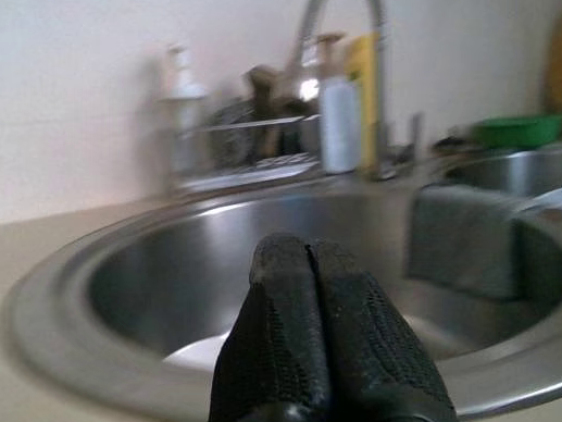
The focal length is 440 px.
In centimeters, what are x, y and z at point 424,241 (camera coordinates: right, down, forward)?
(15.9, 3.5, 49.3)

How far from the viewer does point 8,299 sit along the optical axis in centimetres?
29.2

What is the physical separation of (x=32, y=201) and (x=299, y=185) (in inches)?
12.92

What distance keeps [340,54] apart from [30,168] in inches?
16.87

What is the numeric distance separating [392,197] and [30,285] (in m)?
0.383

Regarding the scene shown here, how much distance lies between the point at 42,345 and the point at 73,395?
5.7 centimetres

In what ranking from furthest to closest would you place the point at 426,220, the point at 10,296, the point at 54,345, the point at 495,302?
the point at 426,220
the point at 495,302
the point at 10,296
the point at 54,345

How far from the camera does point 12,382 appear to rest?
196 mm

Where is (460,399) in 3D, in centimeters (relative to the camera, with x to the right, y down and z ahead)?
(6.3, 6.7, 15.6)

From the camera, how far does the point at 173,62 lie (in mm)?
523

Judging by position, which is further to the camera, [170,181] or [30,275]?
[170,181]

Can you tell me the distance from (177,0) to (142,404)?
0.517 metres

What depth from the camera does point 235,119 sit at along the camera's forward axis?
54.6 cm

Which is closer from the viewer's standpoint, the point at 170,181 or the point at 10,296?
the point at 10,296

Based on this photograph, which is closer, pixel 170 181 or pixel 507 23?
pixel 170 181

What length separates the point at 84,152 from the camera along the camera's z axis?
53.8cm

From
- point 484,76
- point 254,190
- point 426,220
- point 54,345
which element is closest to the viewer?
point 54,345

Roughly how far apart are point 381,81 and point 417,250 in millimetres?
276

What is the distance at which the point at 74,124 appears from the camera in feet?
1.732

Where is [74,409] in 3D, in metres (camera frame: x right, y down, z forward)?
(-0.081, 0.078, 0.172)

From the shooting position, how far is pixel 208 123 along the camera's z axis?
553mm

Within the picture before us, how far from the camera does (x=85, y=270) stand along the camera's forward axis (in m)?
0.347

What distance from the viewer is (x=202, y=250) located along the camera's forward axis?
0.502 metres
